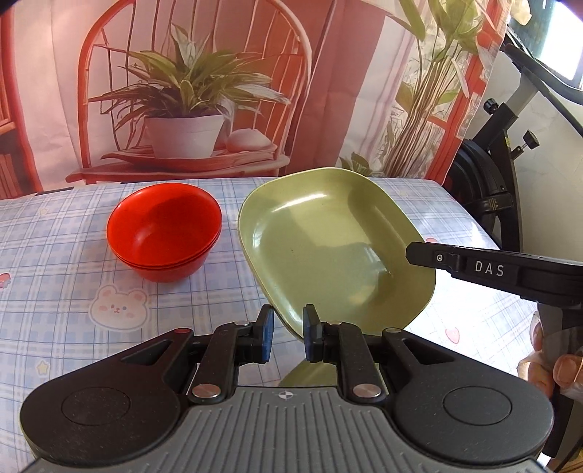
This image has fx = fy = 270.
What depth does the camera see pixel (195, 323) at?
approximately 245 millimetres

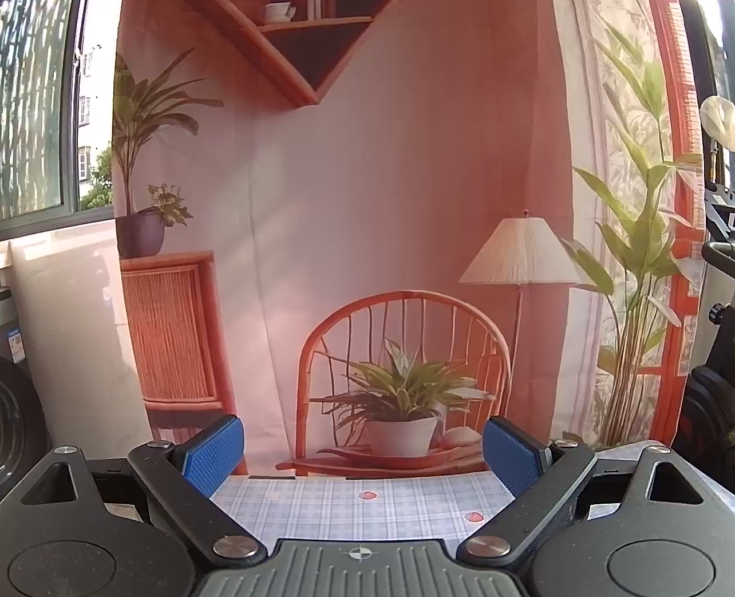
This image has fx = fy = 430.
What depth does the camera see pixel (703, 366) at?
approximately 888 millimetres

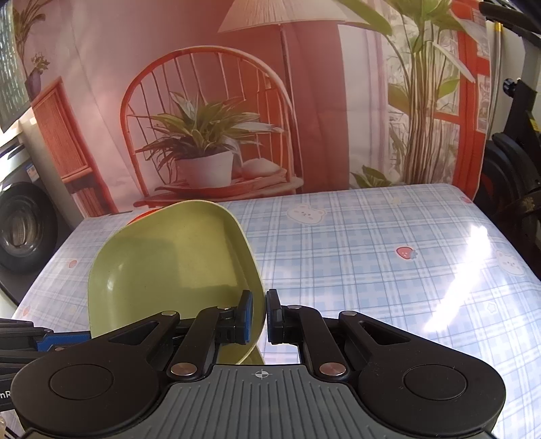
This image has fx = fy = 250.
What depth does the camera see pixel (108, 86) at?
approximately 449 millimetres

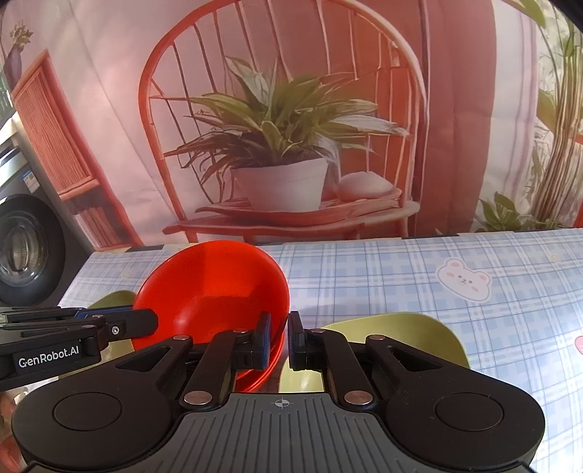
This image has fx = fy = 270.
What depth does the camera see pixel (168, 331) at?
approximately 184 millimetres

